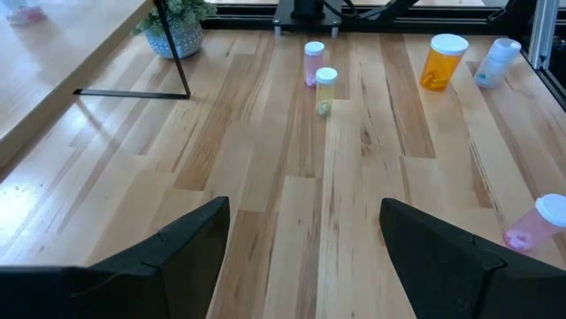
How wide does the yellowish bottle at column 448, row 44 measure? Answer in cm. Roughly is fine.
Close to 4 cm.
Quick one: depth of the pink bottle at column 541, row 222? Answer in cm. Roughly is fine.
I'd say 23 cm.
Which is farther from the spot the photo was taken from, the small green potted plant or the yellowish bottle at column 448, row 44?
It would be the small green potted plant.
